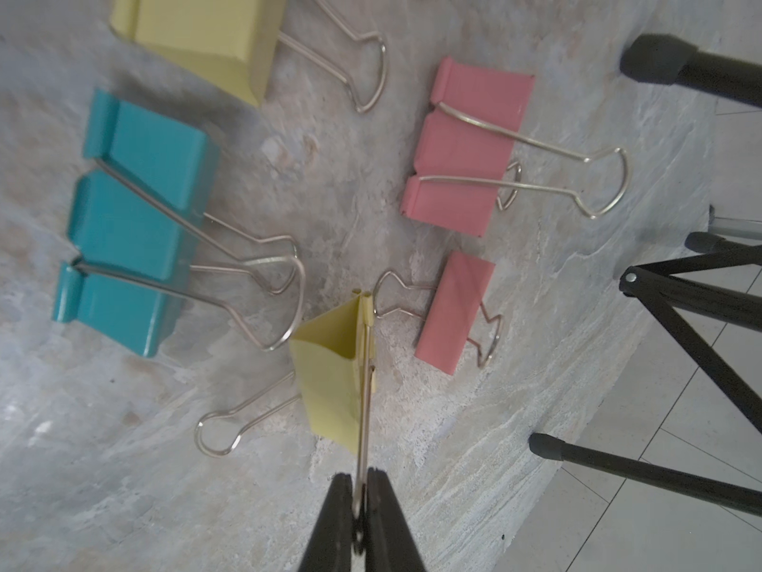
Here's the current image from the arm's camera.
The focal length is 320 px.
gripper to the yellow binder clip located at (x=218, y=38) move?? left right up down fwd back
left 29 mm, then up 103 mm, then forward 16 mm
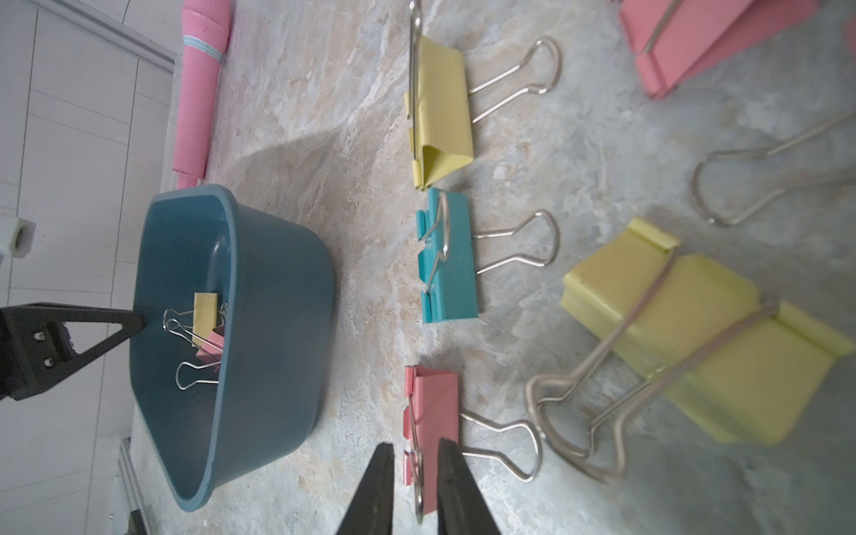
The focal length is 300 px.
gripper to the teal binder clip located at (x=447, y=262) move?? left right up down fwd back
right 12 mm, then up 41 mm, then forward 49 mm
